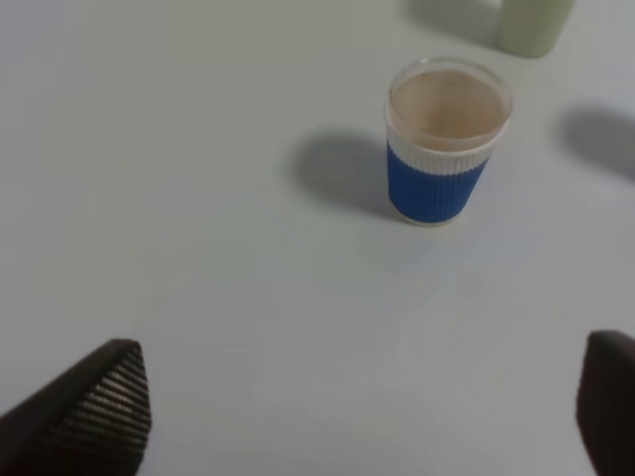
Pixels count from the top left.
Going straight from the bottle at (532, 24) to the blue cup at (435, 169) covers 5.0 inches.
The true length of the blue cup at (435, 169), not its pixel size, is 2.8 inches.
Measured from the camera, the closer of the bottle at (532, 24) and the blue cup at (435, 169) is the blue cup.
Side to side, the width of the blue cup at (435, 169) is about 1.7 inches.
